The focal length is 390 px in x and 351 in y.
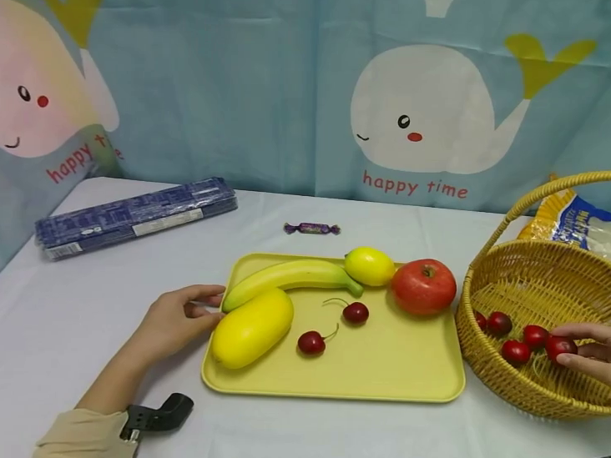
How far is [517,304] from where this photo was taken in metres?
0.501

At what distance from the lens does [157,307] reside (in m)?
0.444

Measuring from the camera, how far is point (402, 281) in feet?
1.550

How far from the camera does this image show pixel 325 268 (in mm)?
517

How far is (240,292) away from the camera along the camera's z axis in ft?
1.658

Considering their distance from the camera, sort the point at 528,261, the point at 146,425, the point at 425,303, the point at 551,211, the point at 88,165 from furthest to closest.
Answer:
1. the point at 88,165
2. the point at 551,211
3. the point at 528,261
4. the point at 425,303
5. the point at 146,425

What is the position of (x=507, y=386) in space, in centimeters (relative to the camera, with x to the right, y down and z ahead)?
(22.4, 19.4, 39.6)

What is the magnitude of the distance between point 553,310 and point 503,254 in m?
0.114

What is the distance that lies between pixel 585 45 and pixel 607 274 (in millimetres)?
329

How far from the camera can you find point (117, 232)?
1.923 ft

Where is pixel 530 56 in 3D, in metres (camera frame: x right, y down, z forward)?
(0.281, -0.240, 0.469)

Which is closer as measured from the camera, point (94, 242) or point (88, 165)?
point (94, 242)

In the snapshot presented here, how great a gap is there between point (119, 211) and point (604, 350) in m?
0.656

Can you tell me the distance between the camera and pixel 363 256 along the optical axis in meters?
0.529

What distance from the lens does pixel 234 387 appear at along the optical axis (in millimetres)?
432

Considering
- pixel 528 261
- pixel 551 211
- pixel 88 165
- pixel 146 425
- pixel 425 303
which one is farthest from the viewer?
pixel 88 165

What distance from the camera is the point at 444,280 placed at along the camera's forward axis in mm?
466

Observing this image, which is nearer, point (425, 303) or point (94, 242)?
point (425, 303)

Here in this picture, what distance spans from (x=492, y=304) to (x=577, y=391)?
0.495 ft

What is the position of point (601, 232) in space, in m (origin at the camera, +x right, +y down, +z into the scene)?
(0.456, 0.005, 0.547)

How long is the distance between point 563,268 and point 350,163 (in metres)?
0.375

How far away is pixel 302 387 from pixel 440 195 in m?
0.426

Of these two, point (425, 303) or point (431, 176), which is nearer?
point (425, 303)
